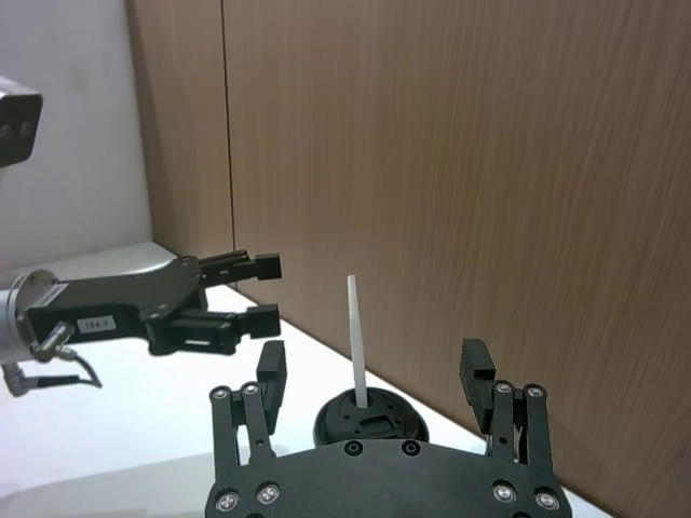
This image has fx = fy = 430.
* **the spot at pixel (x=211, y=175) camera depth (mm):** 743
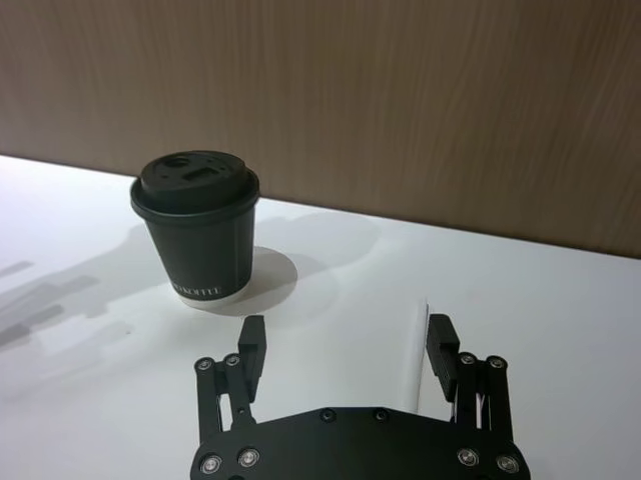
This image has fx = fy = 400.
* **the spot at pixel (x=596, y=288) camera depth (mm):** 344
